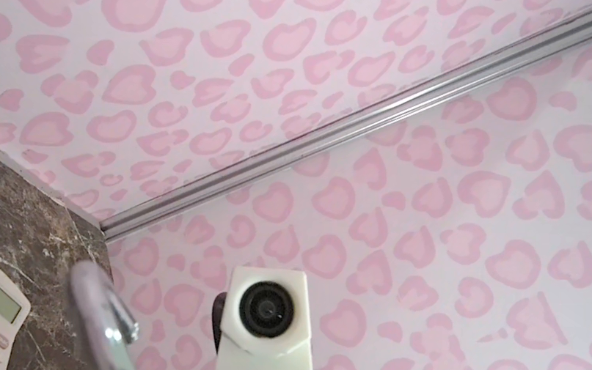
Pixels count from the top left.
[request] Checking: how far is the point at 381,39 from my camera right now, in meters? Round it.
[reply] 0.77 meters
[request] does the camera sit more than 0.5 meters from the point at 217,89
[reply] yes
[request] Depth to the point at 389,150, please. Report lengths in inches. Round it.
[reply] 36 inches
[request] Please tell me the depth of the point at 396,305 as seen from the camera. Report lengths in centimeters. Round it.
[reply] 82 centimeters
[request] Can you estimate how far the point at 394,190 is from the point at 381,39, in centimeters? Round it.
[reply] 24 centimeters
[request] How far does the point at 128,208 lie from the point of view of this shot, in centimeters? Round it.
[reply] 88 centimeters
